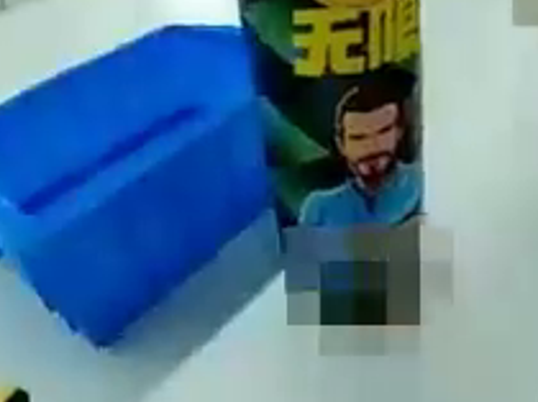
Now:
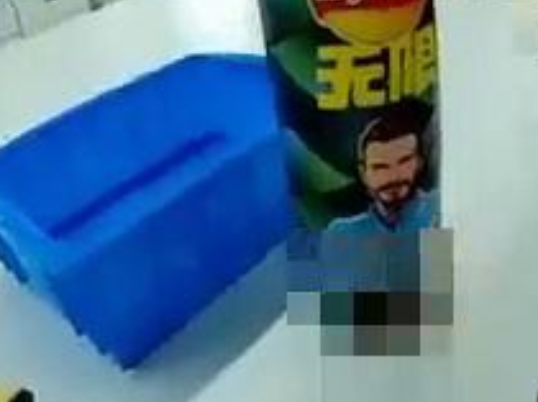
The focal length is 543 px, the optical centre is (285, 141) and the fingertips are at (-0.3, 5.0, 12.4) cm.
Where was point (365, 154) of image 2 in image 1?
[342, 125]
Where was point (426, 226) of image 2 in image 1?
[407, 200]
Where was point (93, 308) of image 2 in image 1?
[65, 284]
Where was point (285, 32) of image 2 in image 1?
out of view
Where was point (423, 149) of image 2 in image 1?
[404, 119]
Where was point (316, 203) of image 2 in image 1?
[293, 175]
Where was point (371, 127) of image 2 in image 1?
[349, 96]
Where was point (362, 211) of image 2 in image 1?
[340, 183]
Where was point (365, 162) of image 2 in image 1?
[342, 133]
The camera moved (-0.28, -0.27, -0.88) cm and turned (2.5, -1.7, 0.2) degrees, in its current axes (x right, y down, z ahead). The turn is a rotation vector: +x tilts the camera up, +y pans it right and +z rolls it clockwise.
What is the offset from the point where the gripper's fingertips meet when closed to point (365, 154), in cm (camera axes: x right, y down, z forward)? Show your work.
In image 1: (342, 125)
Lens distortion: small
Without the rotation = (342, 125) rotated by (-2.5, 1.7, -0.2) degrees = (358, 148)
Parallax in x = 358 - 365 = -7 px, too small to triangulate
Depth: about 19.8 cm
Right of the camera = (x - centre x) * depth / focal length = (365 - 285) * 19.8 / 543 = 2.9 cm
Down from the camera = (y - centre y) * depth / focal length = (154 - 141) * 19.8 / 543 = 0.5 cm
Offset = (right, down, depth) - fingertips = (2.9, 0.5, 19.8) - (-0.3, 5.0, 12.4) = (3.2, -4.5, 7.4) cm
Between the fingers? no
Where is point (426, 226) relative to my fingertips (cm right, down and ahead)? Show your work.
In image 1: (407, 200)
Lens distortion: small
Without the rotation = (407, 200) rotated by (-2.5, 1.7, -0.2) degrees = (425, 224)
Parallax in y = 224 - 226 = -2 px, too small to triangulate
Depth: about 22.5 cm
Right of the camera: about 6.0 cm
Down from the camera: about 3.6 cm
Offset = (right, down, depth) - fingertips = (6.0, 3.6, 22.5) - (-0.3, 5.0, 12.4) = (6.3, -1.4, 10.1) cm
Between the fingers? no
